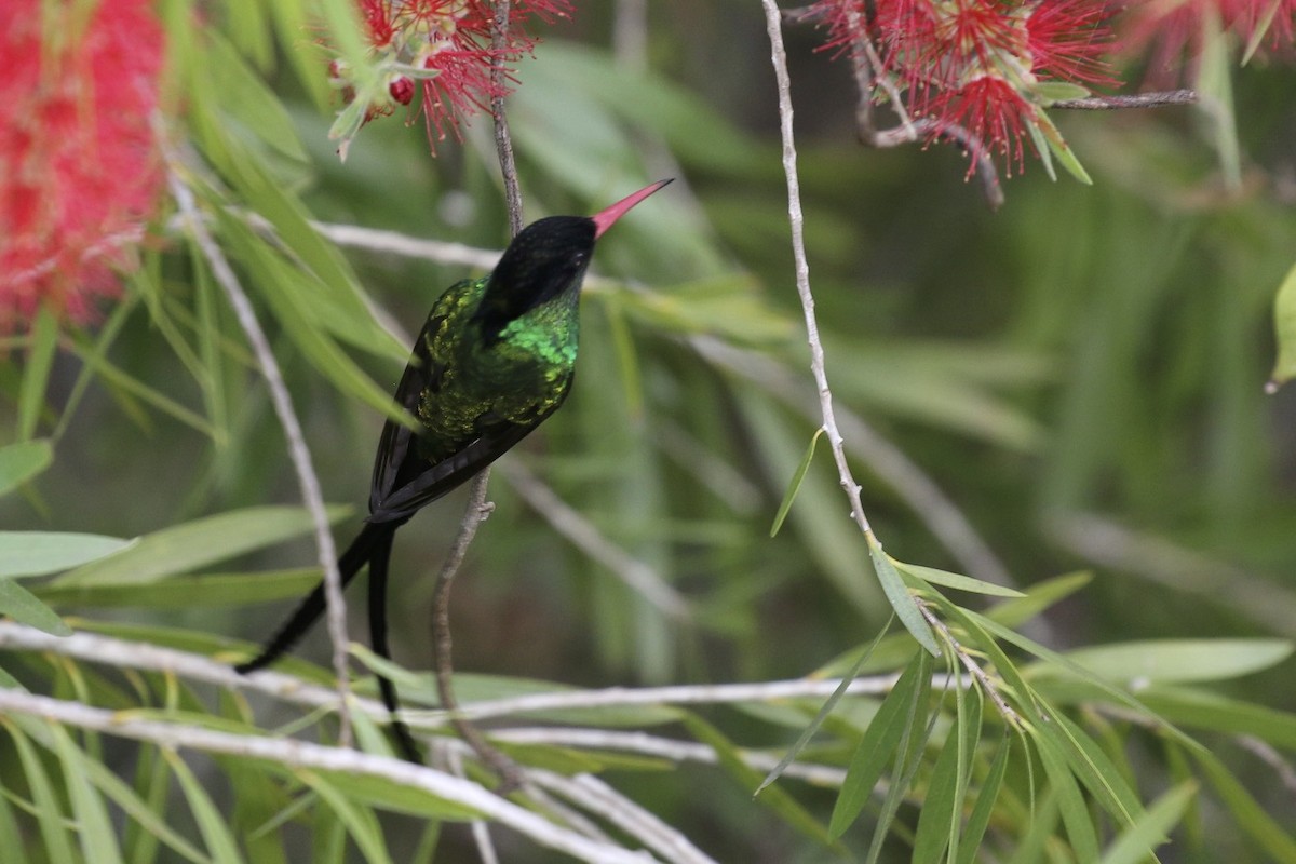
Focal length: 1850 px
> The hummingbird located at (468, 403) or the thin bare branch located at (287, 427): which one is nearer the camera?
The hummingbird, it seems.
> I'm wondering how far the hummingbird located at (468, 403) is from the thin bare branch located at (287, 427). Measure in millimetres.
I'd say 70 mm.
